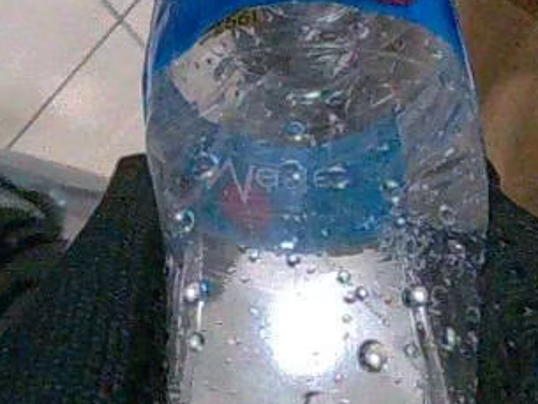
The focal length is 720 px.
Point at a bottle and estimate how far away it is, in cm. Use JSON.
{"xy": [318, 163], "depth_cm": 7.4}
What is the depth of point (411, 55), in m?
0.081
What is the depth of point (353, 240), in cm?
7.1
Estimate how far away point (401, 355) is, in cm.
6.8
